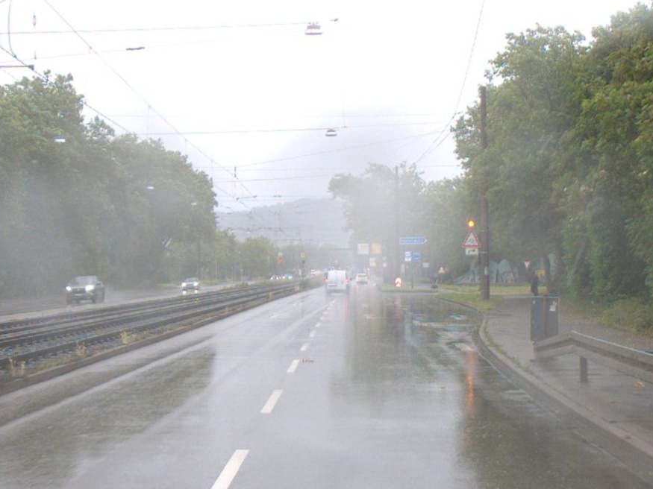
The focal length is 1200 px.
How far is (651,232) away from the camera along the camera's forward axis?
95.9 feet

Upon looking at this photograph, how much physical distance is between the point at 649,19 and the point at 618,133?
2992mm

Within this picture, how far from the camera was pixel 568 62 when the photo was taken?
66897 mm

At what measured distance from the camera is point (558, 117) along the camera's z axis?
63.5m

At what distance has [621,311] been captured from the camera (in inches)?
1295

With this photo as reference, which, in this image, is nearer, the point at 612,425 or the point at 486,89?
the point at 612,425

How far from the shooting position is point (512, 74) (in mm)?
66009

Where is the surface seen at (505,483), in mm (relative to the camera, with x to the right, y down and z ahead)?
(1372, 1746, 9135)

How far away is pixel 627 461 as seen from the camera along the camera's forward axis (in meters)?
10.2

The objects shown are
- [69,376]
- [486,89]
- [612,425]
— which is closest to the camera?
[612,425]

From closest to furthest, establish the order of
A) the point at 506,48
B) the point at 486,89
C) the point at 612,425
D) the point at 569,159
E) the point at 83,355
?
the point at 612,425
the point at 83,355
the point at 569,159
the point at 506,48
the point at 486,89

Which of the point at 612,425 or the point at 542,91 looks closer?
the point at 612,425

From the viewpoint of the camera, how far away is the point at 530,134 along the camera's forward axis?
63.9 meters

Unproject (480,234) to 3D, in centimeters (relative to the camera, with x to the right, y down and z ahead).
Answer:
(888, -55, 6909)

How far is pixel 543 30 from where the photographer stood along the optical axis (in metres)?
64.7

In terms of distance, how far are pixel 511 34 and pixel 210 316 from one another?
30730mm

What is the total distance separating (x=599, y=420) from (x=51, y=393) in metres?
7.28

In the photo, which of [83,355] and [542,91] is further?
[542,91]

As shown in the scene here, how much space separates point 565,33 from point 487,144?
11.2 metres

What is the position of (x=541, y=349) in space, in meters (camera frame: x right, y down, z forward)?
(3.89, 1.81, 21.60)

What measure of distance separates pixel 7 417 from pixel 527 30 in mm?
54958

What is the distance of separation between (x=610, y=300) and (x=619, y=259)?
1.49 meters

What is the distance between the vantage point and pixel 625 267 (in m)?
36.3
